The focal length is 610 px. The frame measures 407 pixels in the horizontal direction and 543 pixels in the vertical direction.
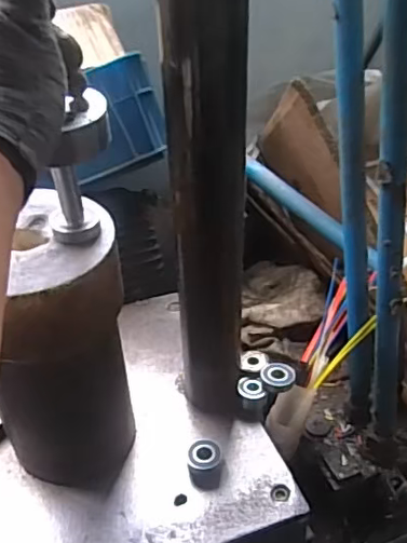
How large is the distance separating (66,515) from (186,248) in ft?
0.961

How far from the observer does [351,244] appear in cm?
66.8

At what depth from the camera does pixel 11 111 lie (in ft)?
1.224

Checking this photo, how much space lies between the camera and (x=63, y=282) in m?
0.480

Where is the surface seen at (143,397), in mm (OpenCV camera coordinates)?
(-71, 153, 716)

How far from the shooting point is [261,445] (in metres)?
0.650

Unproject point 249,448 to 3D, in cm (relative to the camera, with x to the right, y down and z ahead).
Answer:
(5.2, 19.7, 64.9)

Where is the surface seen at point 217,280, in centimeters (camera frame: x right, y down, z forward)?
(1.4, 1.2, 58.0)

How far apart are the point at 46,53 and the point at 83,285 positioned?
6.79 inches

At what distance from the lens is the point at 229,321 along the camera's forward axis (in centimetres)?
62.6

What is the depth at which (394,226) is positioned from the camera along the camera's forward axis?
0.591m

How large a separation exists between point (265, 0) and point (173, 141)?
2.713 feet

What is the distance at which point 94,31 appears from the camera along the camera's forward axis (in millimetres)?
841

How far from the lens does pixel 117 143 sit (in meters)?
0.808

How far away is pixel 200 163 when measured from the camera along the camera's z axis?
0.507 meters
